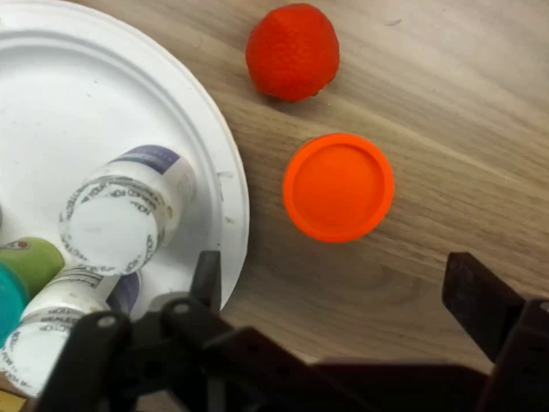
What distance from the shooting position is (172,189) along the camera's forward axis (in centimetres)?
19.0

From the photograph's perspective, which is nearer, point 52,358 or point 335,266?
point 52,358

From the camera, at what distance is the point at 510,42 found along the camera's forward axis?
23.5 centimetres

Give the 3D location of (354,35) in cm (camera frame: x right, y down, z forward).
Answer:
(4.3, -9.3, 23.1)

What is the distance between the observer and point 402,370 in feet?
0.311

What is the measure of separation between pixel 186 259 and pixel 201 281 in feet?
0.420

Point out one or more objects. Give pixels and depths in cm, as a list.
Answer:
- lid [338,188]: 20.0 cm
- tray [34,114]: 23.2 cm

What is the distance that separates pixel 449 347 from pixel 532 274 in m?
0.070

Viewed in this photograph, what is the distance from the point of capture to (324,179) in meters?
0.198

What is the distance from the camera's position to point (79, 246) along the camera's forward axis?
6.52 inches

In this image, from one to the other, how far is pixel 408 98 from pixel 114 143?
0.557 ft

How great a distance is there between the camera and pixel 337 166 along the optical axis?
196mm

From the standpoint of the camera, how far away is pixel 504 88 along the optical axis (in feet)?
0.794

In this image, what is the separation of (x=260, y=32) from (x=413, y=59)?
94mm

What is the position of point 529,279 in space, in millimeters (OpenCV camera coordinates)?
(162, 47, 274)

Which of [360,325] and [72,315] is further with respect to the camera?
[360,325]

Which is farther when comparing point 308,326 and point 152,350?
point 308,326

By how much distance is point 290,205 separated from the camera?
197 mm
